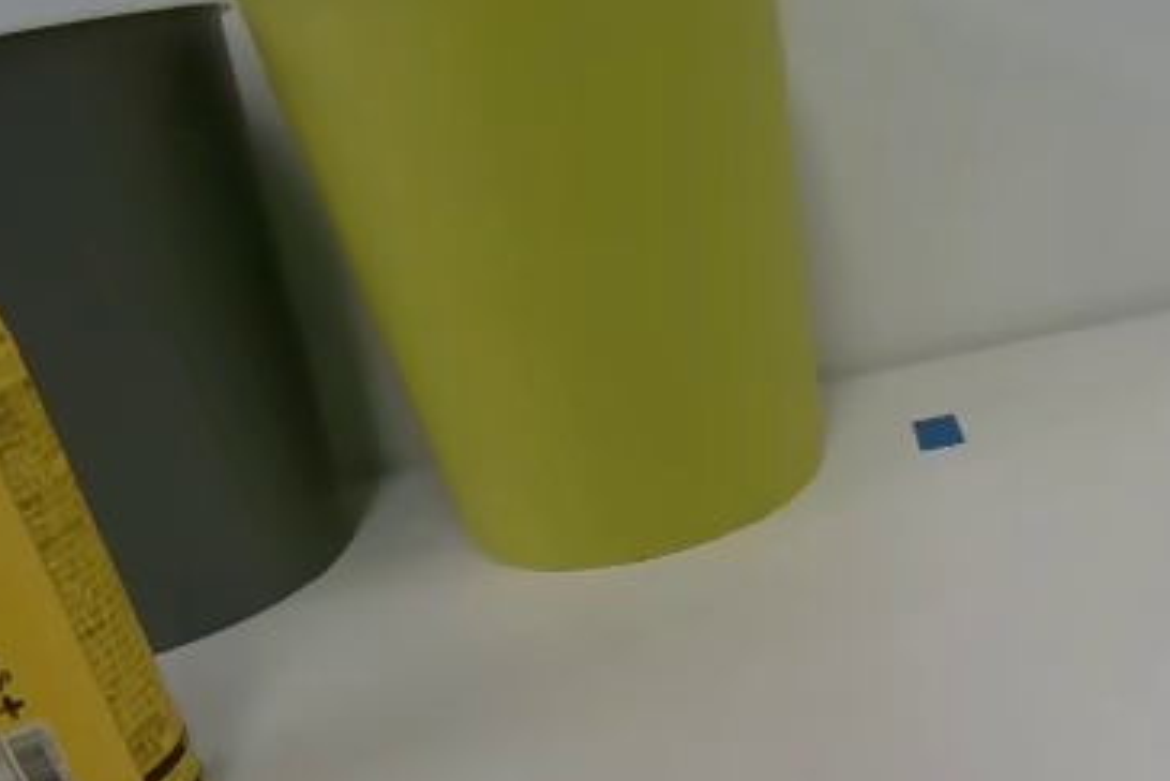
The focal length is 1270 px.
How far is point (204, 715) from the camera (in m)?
0.440
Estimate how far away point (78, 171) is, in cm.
42.7
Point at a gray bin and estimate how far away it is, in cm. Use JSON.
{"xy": [126, 313], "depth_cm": 45.0}
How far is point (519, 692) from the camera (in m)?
0.407
